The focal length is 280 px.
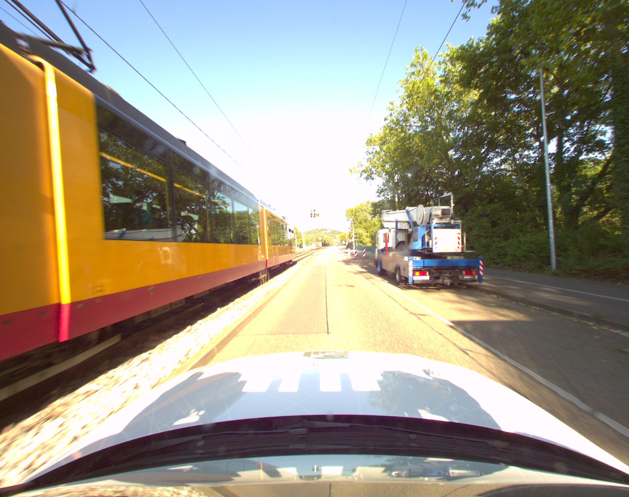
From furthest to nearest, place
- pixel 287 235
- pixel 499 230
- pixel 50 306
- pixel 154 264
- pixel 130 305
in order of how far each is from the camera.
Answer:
1. pixel 287 235
2. pixel 499 230
3. pixel 154 264
4. pixel 130 305
5. pixel 50 306

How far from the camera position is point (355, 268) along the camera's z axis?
18684mm

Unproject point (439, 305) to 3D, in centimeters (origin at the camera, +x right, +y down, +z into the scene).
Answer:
(319, 143, 699)

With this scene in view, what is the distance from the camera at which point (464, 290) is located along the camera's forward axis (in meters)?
9.32

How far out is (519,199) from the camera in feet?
56.1

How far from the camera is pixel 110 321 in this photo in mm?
3512

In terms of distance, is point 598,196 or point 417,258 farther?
point 598,196

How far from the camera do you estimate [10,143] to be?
2539mm

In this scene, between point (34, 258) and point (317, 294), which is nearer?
point (34, 258)

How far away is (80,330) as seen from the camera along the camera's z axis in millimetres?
3082

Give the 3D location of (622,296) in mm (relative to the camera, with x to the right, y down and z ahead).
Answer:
(7489, 1138, 6585)

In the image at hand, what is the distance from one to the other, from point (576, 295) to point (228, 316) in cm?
858

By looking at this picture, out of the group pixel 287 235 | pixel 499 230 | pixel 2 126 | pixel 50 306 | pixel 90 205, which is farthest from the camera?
pixel 287 235

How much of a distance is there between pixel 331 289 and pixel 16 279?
7996 mm

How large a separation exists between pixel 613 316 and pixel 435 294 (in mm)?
3917

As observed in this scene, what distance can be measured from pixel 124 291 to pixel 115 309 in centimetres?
25

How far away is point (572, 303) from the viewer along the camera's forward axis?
6.36m

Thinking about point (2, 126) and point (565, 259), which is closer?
point (2, 126)

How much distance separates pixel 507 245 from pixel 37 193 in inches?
657

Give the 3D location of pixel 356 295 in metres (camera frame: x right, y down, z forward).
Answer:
(1.32, 1.44, 8.69)

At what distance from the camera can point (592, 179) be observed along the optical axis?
11952 mm

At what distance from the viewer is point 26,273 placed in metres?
2.62

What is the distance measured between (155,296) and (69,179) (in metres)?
2.01
